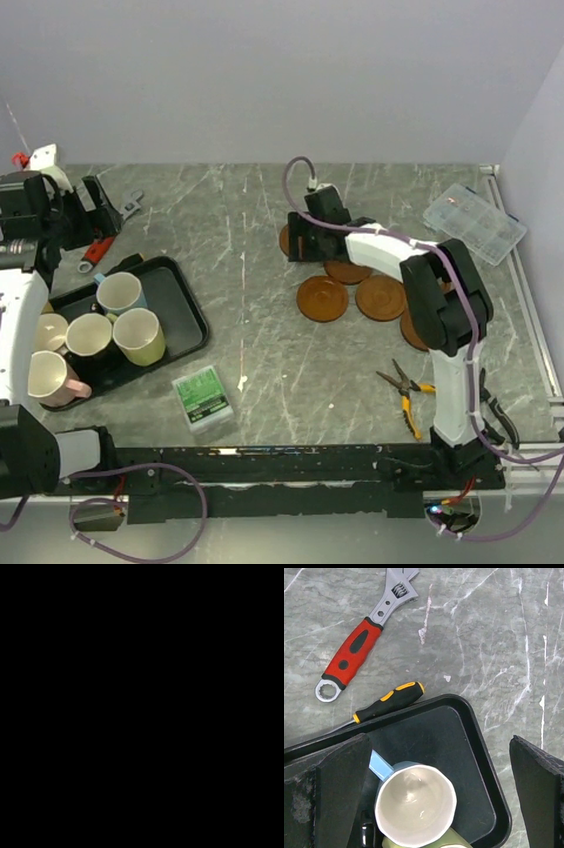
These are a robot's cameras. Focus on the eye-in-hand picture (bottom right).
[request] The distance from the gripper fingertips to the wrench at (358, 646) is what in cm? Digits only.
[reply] 25.8
